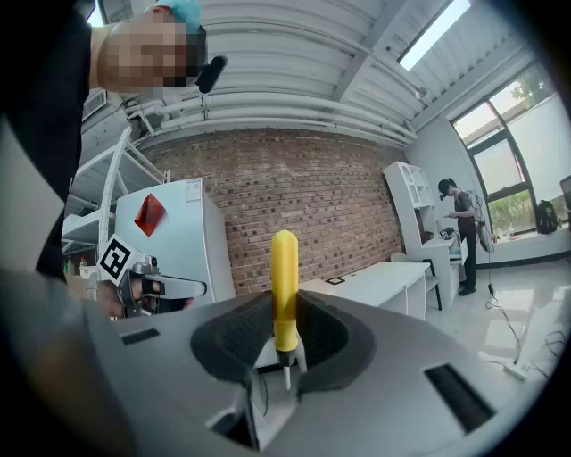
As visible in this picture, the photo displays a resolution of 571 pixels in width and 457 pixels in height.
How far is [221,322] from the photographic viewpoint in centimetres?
5.9

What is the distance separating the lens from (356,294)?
81.5 centimetres

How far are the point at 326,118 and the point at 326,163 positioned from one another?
23.48 inches

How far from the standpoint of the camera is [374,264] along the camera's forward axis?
1.374 m

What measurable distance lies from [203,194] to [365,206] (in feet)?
5.480

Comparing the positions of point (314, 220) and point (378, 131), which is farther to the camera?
point (378, 131)

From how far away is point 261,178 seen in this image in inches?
50.63

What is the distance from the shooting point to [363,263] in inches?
53.65

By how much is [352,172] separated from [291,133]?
3.067ft

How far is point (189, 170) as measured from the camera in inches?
44.92

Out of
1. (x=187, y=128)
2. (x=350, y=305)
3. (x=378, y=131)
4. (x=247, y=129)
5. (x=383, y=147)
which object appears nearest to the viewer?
(x=350, y=305)

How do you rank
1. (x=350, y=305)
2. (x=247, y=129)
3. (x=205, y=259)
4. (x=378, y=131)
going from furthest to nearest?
(x=378, y=131) > (x=247, y=129) > (x=205, y=259) > (x=350, y=305)

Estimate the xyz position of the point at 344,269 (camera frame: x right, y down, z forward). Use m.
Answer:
(0.612, 0.428, 1.302)

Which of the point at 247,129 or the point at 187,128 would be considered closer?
the point at 187,128

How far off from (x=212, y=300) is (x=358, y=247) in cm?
143.4

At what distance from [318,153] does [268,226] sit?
3.598 ft

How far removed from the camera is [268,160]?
1.340m

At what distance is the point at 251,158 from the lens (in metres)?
1.303

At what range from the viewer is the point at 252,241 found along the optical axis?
116.1 centimetres

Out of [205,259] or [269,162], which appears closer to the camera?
[205,259]

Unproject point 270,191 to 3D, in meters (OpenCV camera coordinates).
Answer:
(-0.148, -0.357, 1.281)

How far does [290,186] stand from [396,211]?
5.333 ft

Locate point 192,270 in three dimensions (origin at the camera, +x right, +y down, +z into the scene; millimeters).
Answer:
(-380, 174, 469)
